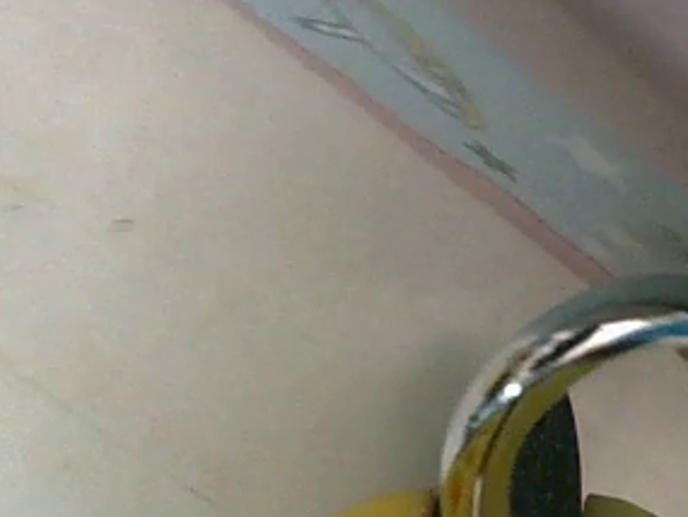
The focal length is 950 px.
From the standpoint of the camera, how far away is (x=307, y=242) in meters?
0.11

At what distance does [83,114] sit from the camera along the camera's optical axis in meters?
0.11

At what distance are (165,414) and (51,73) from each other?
0.04 meters

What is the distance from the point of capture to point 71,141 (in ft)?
0.36

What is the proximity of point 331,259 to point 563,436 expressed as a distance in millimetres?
36

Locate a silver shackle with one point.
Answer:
[549,358]

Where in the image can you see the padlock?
[512, 503]

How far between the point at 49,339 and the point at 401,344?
1.52 inches

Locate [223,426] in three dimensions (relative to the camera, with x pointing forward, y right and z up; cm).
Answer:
(11.1, -1.3, -1.9)

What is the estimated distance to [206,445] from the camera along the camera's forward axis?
111 mm

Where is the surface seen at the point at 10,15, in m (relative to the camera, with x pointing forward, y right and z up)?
(0.108, -0.036, 0.026)

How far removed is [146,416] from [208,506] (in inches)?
0.48

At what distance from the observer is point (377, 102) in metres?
0.11

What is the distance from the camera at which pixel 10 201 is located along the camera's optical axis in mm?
108

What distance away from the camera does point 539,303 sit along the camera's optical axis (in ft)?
0.37

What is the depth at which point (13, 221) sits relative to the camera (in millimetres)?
108
